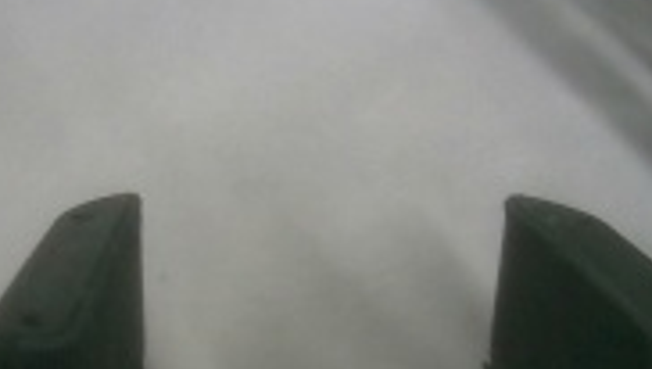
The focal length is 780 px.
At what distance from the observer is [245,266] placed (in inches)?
5.00

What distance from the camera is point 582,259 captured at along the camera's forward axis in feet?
0.272

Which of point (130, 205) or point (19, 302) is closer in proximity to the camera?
point (19, 302)

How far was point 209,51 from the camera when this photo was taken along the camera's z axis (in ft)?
0.465

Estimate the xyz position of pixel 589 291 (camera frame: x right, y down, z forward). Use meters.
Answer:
(0.026, 0.011, 0.080)

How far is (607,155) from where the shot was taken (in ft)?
0.427

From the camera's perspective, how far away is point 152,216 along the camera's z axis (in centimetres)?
13.1

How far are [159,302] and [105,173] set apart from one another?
26mm

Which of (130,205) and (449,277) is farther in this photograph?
(449,277)

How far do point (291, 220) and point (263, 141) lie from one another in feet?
0.050

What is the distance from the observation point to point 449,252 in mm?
126

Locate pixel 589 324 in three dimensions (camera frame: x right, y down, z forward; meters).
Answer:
(0.026, 0.014, 0.080)

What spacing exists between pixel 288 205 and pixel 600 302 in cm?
6.2

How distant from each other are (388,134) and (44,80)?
0.065 metres

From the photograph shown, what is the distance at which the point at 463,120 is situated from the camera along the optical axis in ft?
0.439

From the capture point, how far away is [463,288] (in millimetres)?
124

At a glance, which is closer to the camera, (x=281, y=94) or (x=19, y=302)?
(x=19, y=302)

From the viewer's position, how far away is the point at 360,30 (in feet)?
0.463

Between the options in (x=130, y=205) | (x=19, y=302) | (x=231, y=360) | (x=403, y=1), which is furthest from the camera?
(x=403, y=1)

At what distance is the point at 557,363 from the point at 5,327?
0.187 ft

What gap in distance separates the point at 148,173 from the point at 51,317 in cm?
6.8

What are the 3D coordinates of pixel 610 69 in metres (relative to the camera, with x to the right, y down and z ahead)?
(0.047, -0.019, 0.135)

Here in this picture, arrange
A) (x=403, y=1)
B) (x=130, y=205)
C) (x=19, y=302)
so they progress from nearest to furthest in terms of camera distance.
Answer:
(x=19, y=302)
(x=130, y=205)
(x=403, y=1)
